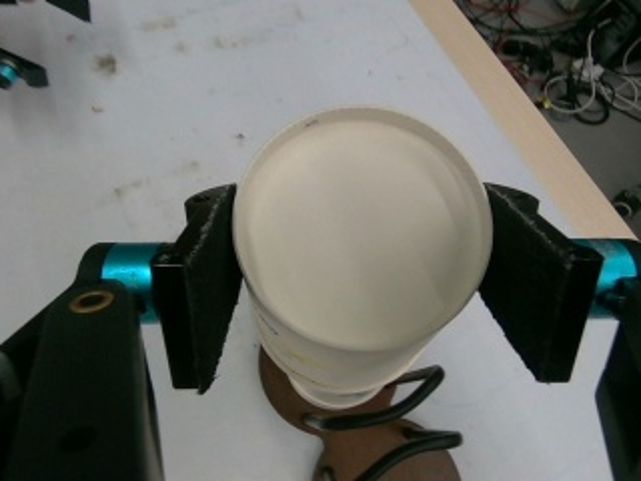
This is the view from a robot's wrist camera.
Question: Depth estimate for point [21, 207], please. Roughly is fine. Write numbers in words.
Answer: thirty-six centimetres

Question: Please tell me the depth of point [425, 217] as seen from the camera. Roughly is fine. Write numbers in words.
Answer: ten centimetres

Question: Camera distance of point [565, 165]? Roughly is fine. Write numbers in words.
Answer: forty-five centimetres

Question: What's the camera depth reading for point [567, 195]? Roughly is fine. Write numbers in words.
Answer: forty-three centimetres

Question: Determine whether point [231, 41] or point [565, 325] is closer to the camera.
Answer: point [565, 325]

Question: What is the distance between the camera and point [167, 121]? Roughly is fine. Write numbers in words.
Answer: forty-one centimetres

